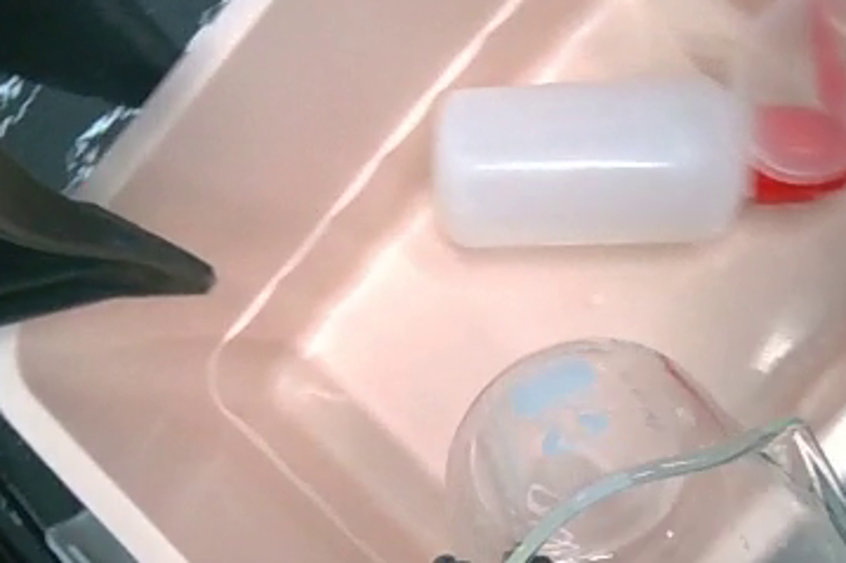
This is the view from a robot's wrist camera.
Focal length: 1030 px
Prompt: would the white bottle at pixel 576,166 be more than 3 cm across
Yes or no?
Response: yes

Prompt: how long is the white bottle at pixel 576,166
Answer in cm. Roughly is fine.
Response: 11

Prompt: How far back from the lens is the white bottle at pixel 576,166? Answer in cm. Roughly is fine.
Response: 36

